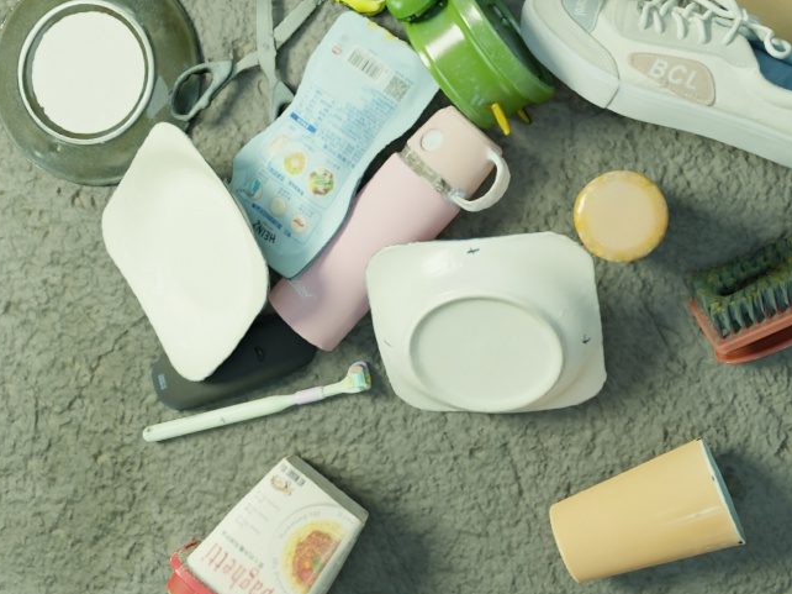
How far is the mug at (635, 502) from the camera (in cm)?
81.4
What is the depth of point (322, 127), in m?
0.819
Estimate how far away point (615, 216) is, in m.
0.744
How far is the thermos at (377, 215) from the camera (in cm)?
83.3
